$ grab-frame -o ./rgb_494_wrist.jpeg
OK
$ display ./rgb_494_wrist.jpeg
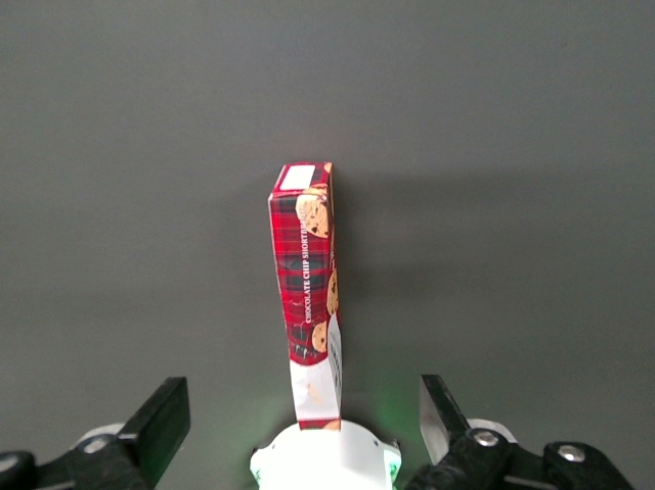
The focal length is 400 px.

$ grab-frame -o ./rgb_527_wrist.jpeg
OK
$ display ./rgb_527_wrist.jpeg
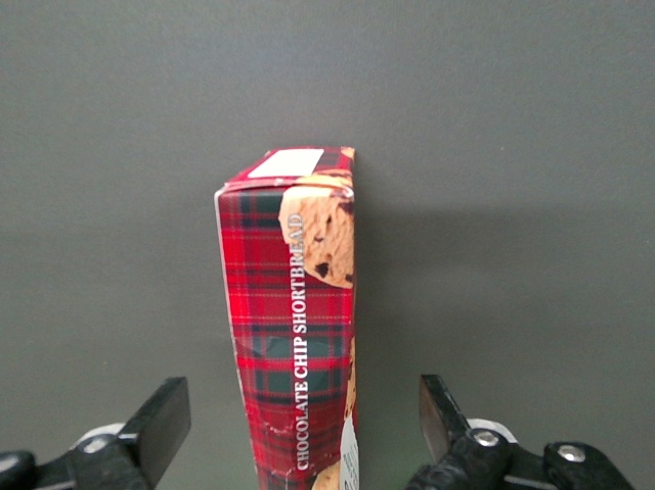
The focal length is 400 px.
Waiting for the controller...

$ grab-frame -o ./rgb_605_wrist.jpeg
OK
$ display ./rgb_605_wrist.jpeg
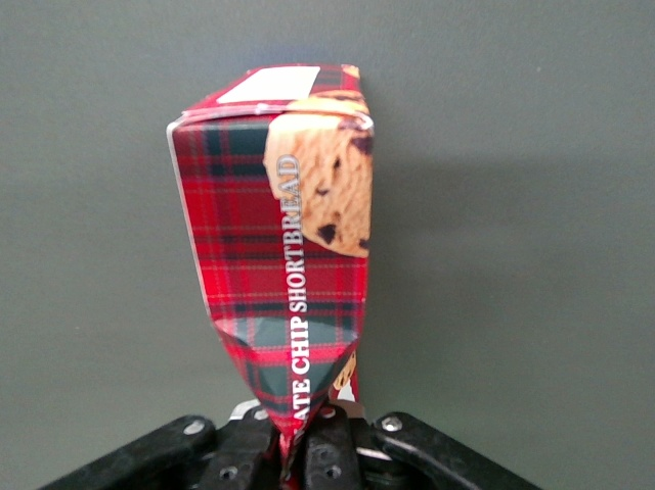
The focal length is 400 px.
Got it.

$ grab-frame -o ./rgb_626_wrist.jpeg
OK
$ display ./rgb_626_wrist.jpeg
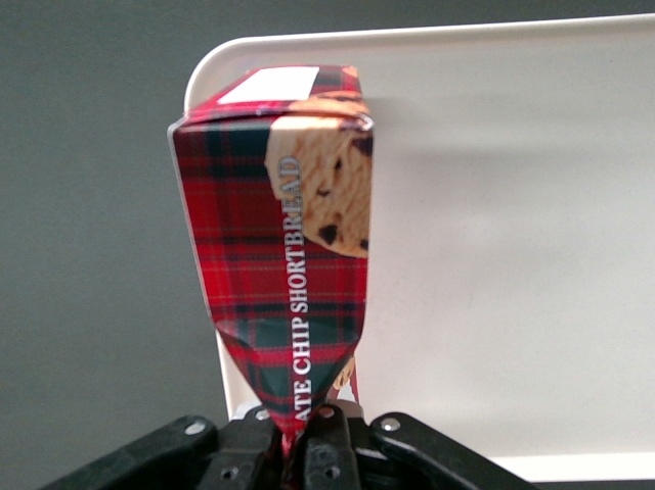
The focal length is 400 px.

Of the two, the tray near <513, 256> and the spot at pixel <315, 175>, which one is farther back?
the tray near <513, 256>
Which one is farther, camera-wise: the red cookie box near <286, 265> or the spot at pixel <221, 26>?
the spot at pixel <221, 26>
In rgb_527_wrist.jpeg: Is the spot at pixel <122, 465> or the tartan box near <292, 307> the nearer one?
the spot at pixel <122, 465>
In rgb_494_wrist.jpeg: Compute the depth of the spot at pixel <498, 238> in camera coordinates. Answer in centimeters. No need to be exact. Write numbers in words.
thirty-nine centimetres
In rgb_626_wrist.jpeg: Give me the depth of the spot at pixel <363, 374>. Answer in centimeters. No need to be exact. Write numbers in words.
twenty-one centimetres
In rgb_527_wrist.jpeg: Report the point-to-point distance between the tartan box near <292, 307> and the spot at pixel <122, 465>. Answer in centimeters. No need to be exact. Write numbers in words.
six centimetres
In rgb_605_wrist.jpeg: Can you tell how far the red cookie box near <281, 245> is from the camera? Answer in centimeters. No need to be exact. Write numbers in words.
nine centimetres
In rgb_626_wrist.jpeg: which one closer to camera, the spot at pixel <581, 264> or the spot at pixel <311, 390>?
the spot at pixel <311, 390>
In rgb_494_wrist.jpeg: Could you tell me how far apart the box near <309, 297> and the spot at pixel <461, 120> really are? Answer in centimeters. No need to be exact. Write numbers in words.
twenty centimetres
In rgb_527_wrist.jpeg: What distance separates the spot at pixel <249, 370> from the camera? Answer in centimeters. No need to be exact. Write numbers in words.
thirteen centimetres
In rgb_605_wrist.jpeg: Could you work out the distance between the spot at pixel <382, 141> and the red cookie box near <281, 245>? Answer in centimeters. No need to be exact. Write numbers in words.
ten centimetres
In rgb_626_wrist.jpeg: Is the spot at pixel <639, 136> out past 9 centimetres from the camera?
yes
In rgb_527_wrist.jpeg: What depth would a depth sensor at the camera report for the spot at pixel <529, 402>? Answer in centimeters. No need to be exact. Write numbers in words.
twenty-five centimetres
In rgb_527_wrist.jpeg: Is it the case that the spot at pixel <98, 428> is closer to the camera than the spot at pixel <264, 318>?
no
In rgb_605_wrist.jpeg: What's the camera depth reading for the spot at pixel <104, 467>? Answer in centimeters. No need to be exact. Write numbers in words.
nine centimetres
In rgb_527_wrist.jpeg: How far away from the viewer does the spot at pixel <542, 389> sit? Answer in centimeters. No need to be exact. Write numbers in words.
twenty-four centimetres
